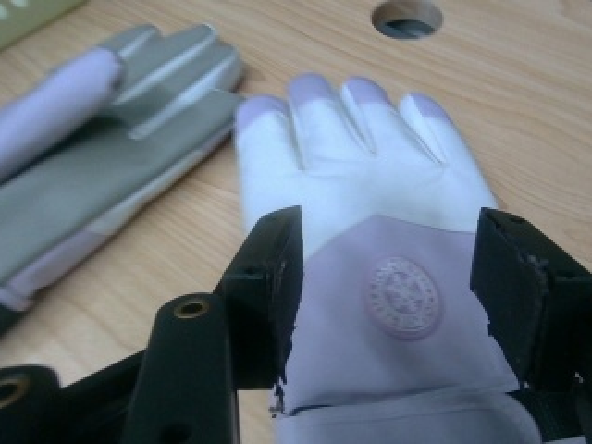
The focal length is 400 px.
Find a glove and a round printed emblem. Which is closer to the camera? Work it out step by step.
Glove: pixel (91, 143), depth ≈ 19.5 cm
Round printed emblem: pixel (402, 298), depth ≈ 13.9 cm
Comparison: 13.9 < 19.5
Closer to the camera: round printed emblem
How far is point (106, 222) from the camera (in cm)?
18.6
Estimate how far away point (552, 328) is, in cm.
7.2
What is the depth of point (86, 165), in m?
0.188
